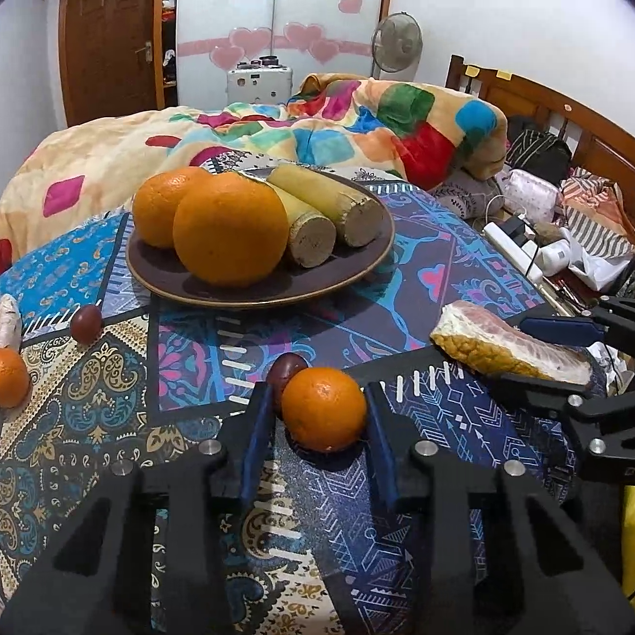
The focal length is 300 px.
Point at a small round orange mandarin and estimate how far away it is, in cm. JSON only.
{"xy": [324, 408], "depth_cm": 9.9}
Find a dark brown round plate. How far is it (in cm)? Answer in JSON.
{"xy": [358, 274], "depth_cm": 16.0}
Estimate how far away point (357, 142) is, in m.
0.526
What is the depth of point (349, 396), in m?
0.103
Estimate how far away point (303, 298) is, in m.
0.145
